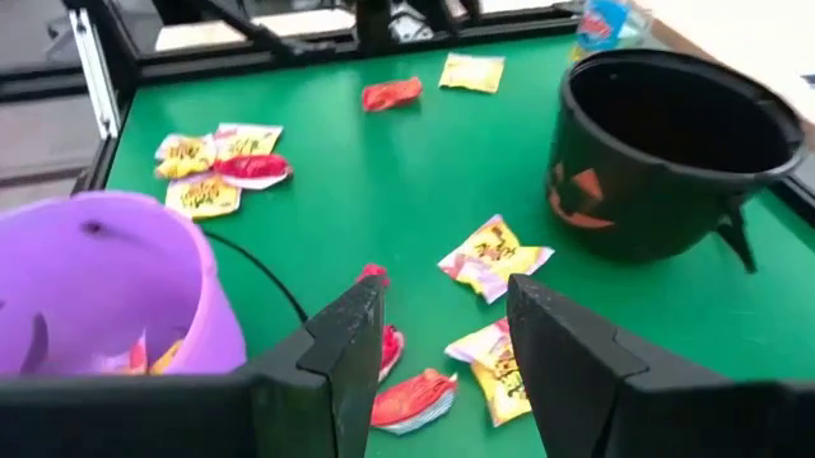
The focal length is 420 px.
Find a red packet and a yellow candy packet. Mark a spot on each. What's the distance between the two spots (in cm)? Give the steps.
Red packet: pixel (391, 94), depth ≈ 54.3 cm
Yellow candy packet: pixel (242, 139), depth ≈ 49.5 cm
Offset across the image ≈ 19.0 cm
Depth offset = 54.3 - 49.5 = 4.8 cm
Straight-line distance = √(offset across the image² + depth offset²) = √(19.0² + 4.8²) = 19.6 cm
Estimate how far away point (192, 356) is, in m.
0.20
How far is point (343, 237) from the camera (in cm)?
41.1
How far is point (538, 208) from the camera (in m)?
0.44
